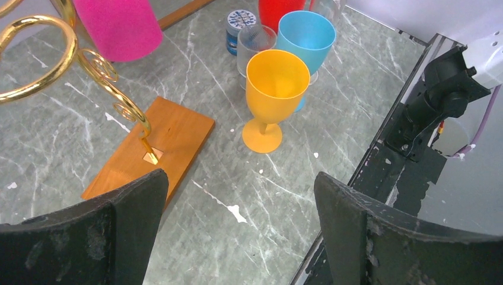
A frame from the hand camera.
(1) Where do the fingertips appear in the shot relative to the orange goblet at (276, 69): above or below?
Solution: The fingertips appear below the orange goblet at (276, 69) in the shot.
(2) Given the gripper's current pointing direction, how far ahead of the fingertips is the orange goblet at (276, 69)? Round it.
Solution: About 0.24 metres along the axis.
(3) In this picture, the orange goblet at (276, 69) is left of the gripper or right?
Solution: Pretty sure it's right.
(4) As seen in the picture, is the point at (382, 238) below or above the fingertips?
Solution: The point at (382, 238) appears below the fingertips in the picture.
